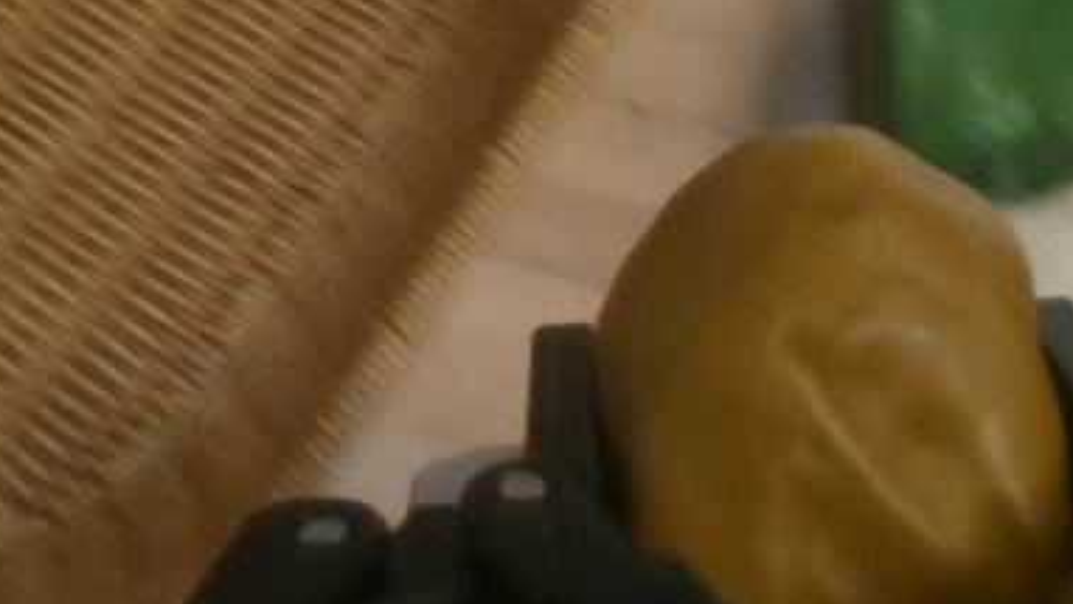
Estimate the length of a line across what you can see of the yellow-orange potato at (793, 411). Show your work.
True size ≈ 4.1 cm
Edge pixels: (610, 437), (1050, 376)
Size in pixels = sqrt((1050 - 610)^2 + (437 - 376)^2) = 444 px
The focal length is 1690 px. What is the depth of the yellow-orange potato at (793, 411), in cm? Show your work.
Distance from the camera = focal length * true size / size in pixels = 1690 * 4.1 / 444 = 15.6 cm
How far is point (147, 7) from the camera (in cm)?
44.5
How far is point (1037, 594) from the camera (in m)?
0.146
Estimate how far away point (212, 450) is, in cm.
41.2
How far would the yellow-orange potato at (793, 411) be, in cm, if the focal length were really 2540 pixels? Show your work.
Distance from the camera = focal length * true size / size in pixels = 2540 * 4.1 / 444 = 23.5 cm
